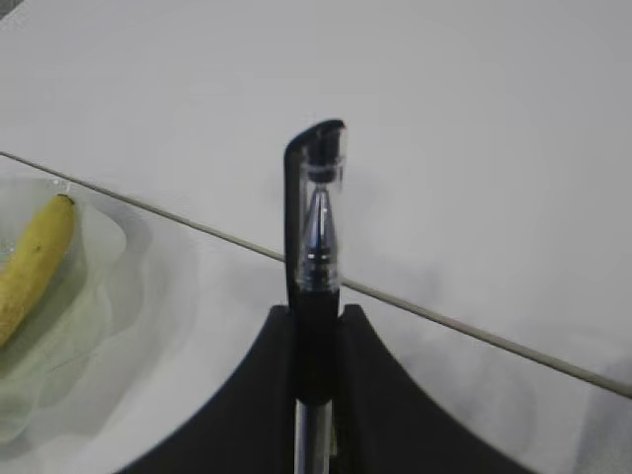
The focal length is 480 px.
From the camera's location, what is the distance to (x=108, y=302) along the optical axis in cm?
34.0

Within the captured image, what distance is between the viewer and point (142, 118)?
52.5 centimetres

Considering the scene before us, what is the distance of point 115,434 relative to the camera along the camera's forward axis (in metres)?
0.341

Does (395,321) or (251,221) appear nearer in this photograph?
(395,321)

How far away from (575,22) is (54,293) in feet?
1.948

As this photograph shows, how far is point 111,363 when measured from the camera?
1.217ft

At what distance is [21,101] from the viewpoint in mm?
563

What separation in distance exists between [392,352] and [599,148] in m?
0.271

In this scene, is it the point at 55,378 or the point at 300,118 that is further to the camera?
the point at 300,118

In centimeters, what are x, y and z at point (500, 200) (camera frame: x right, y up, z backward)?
(15.7, 1.5, -42.0)

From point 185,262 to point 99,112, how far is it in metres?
0.234

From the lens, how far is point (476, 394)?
0.332m

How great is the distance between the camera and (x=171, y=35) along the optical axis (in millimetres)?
606

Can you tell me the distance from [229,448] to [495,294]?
1.121 ft

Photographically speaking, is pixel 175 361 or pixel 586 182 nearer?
pixel 175 361

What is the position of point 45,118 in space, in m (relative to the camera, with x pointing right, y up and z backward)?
(-0.301, 0.110, -0.540)

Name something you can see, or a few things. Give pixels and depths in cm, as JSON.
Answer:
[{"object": "pen", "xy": [316, 227], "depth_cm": 10.0}, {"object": "banana", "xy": [35, 262], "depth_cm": 37.3}]

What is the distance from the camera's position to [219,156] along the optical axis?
482 millimetres
